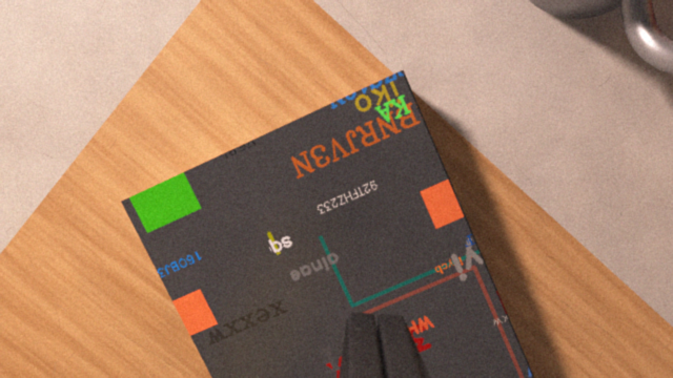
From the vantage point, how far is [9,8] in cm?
17.6

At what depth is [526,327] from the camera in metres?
0.187

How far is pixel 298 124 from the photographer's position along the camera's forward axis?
157 mm

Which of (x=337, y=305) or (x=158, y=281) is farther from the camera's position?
(x=158, y=281)

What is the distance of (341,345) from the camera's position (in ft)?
0.549

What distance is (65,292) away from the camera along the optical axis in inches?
7.49

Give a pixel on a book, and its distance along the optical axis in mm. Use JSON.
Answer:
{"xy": [327, 246], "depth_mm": 162}

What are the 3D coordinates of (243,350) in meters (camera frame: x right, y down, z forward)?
(-0.042, 0.072, 0.168)

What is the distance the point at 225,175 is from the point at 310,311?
0.070 m

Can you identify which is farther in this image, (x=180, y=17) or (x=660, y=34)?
(x=180, y=17)

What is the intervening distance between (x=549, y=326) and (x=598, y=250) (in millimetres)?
44

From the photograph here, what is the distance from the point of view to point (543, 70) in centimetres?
17.4

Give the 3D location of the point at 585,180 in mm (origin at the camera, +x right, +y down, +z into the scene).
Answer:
(119, -4, 179)

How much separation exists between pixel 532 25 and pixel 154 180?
0.632 feet

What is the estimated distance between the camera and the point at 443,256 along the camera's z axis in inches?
6.38

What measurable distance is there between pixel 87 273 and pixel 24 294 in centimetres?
3.5

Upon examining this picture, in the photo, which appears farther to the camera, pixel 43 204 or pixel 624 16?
pixel 43 204

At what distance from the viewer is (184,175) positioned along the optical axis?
16.0 centimetres
